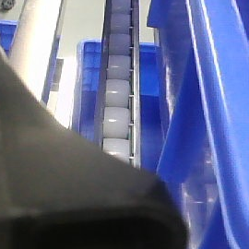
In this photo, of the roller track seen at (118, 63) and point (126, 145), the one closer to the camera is point (126, 145).
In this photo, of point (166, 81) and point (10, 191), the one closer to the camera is point (10, 191).
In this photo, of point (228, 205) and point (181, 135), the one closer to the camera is point (228, 205).
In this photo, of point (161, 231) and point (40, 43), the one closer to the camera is point (161, 231).
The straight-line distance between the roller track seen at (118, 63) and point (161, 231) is 420 millimetres.
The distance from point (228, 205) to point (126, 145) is 252 millimetres.
